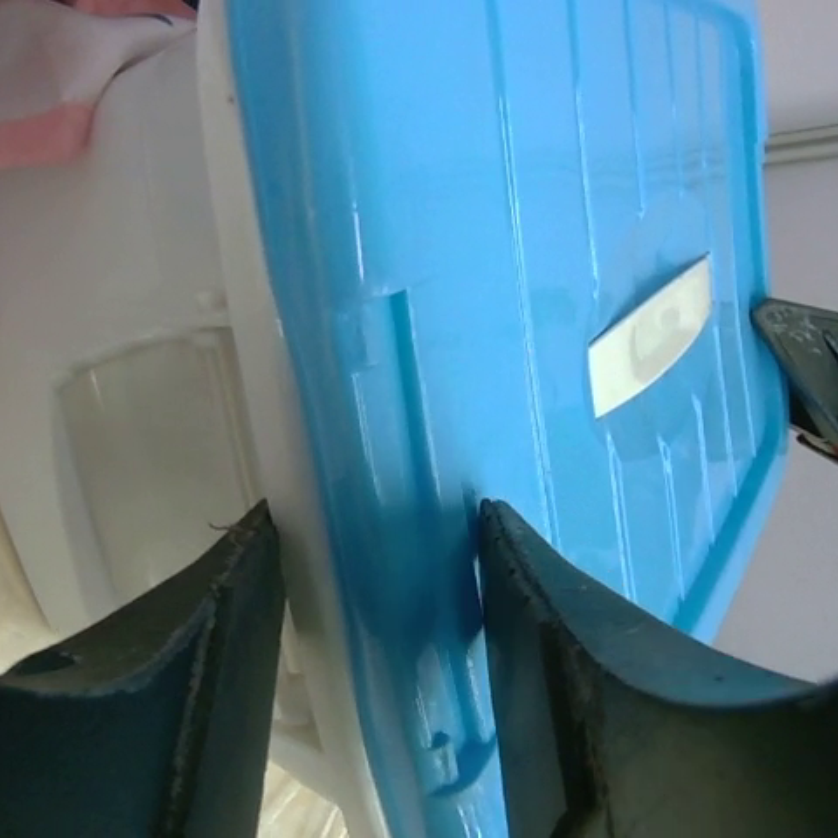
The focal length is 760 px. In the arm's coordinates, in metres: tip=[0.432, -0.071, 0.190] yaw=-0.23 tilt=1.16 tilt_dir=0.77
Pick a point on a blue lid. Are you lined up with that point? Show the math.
Blue lid: pixel (507, 144)
Spot straight below the gripper: (19, 480)
Error right in the image ~ 0.022 m
Error up in the image ~ 0.077 m
Image right, in the arm's axes = (cos(yaw), sin(yaw)) = (cos(-0.23), sin(-0.23)) = (0.974, -0.228)
Image up, in the arm's axes = (-sin(yaw), cos(yaw)) = (0.228, 0.974)
Move = error right * image right + error up * image up = 0.022 * (0.974, -0.228) + 0.077 * (0.228, 0.974) = (0.039, 0.070) m
New position = tip + move = (0.432, -0.071) + (0.039, 0.070) = (0.471, -0.001) m
Distance to move = sqrt(0.039**2 + 0.070**2) = 0.080 m
Lined up (within 0.02 m)? 0.080 >= 0.02, so no
